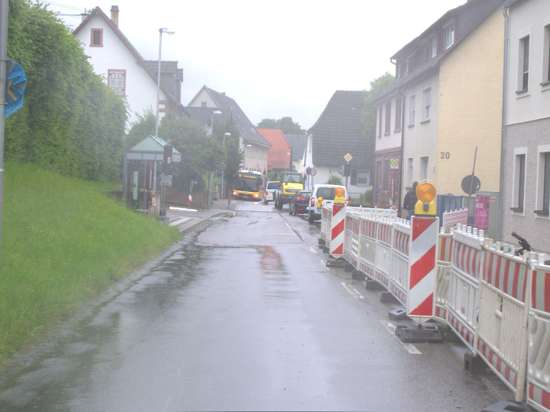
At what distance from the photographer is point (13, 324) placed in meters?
11.0

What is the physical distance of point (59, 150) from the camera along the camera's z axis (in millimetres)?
34905

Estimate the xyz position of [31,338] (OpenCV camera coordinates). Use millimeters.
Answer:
(-2323, 1255, 11208)

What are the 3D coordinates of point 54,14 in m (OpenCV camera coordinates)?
(-5.67, -4.89, 30.26)

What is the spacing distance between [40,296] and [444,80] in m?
37.1

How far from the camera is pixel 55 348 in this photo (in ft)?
40.4

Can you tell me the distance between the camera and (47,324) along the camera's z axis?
1207 cm

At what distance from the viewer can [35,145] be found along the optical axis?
1239 inches

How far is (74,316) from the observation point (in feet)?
44.6

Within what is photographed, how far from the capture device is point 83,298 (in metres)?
14.5

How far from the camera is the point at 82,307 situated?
14.0 meters

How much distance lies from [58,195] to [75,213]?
9.12 ft

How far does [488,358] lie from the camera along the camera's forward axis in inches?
382

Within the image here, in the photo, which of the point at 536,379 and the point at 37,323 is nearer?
the point at 536,379

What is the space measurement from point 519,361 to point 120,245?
14987 mm

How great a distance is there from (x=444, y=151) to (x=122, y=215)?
805 inches

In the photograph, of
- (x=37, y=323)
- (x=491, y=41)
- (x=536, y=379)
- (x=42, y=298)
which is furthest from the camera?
(x=491, y=41)

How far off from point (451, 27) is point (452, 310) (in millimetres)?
41457

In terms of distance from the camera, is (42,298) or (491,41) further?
(491,41)

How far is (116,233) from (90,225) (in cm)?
130

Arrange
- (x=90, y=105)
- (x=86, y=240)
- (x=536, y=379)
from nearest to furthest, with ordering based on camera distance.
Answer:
(x=536, y=379), (x=86, y=240), (x=90, y=105)

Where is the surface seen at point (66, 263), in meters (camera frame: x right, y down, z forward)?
(-2.96, 0.81, 16.73)

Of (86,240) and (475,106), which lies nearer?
(86,240)
